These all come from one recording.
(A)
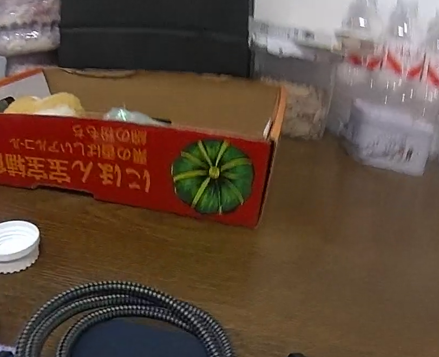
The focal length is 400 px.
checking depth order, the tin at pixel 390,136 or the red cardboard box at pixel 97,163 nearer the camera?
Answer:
The red cardboard box is in front.
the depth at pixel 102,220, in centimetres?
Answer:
I'd say 28.7 centimetres.
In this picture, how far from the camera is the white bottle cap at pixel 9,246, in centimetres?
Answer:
Estimated at 22.1 centimetres.
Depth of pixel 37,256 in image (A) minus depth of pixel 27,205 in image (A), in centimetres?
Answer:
Looks like -6.4 centimetres.
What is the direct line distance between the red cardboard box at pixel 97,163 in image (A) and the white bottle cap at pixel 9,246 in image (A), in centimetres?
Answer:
Just about 9.9 centimetres.
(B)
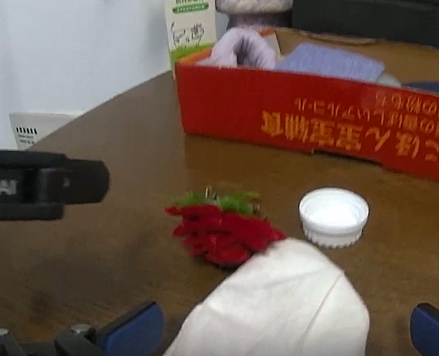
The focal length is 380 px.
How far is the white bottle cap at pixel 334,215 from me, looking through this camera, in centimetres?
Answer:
Close to 21.1 centimetres.
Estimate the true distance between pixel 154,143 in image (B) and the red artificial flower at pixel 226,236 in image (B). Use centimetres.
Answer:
The distance is about 19.7 centimetres.
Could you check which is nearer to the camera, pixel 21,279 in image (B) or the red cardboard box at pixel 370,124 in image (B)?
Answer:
Pixel 21,279 in image (B) is nearer the lens.
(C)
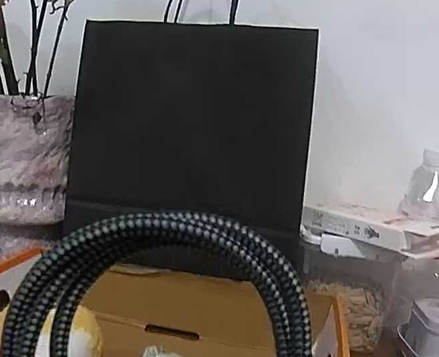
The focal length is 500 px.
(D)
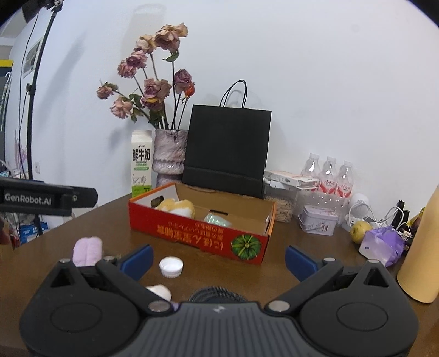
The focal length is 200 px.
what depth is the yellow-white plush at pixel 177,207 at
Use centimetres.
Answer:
I'd estimate 49.7 centimetres.
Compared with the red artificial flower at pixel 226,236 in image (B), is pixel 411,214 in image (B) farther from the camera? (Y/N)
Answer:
Y.
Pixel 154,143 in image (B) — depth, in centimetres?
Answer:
36.1 centimetres.
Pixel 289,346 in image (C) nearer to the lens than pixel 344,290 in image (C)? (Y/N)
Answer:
Y.
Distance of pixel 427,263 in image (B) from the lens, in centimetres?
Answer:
I'd say 18.9 centimetres.
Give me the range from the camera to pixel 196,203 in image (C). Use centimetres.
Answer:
Approximately 50.4 centimetres.
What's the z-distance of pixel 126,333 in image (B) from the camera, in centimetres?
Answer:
Roughly 10.5 centimetres from the viewpoint.
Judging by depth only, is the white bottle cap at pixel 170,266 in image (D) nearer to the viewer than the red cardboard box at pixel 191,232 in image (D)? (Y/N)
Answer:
Y.
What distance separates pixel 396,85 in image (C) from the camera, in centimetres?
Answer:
It's roughly 57.0 centimetres from the lens.
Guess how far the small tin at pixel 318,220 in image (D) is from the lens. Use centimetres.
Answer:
It's roughly 54.1 centimetres from the lens.
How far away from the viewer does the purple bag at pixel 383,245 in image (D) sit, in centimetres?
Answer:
The depth is 37.8 centimetres.
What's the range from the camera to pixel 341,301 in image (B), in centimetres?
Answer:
The camera is 11.8 centimetres from pixel 341,301 in image (B).
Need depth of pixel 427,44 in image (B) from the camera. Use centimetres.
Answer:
It's 40.9 centimetres away.
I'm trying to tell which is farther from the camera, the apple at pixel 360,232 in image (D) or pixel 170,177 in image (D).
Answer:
Pixel 170,177 in image (D) is more distant.
